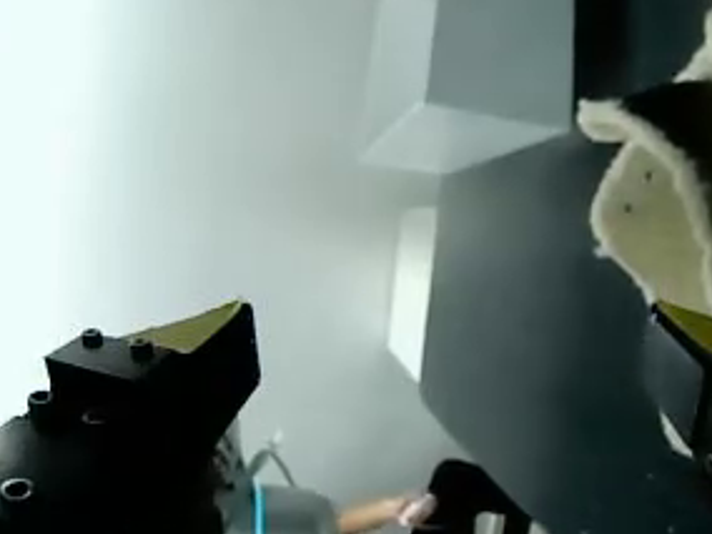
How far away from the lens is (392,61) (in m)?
0.771

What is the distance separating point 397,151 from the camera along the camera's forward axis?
2.131 feet

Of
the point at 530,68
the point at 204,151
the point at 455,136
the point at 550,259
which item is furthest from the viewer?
the point at 204,151

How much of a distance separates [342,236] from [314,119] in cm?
38.2

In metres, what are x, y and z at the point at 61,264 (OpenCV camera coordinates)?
(-0.979, 0.054, 1.578)

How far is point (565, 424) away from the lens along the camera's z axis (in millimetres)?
420

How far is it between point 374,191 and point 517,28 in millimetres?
1261

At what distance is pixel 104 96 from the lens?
1541 millimetres

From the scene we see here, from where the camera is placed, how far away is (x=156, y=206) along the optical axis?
5.246 ft

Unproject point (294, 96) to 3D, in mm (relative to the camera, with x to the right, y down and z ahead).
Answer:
(-205, -531, 1619)

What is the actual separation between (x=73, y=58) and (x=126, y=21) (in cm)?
22.6

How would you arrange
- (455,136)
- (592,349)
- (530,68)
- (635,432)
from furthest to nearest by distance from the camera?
1. (455,136)
2. (530,68)
3. (592,349)
4. (635,432)

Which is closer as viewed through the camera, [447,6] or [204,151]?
[447,6]

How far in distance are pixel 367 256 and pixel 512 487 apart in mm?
1230

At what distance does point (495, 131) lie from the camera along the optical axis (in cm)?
47.9

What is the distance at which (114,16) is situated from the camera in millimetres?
1514

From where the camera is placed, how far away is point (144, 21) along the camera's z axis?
1530 millimetres

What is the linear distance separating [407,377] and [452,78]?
1438 millimetres

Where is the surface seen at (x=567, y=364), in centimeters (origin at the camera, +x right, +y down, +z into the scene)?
(17.4, 9.0, 42.4)

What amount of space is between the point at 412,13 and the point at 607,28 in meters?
0.462

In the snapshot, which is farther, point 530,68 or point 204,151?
point 204,151

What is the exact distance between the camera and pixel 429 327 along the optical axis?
0.833 m

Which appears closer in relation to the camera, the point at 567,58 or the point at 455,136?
the point at 567,58
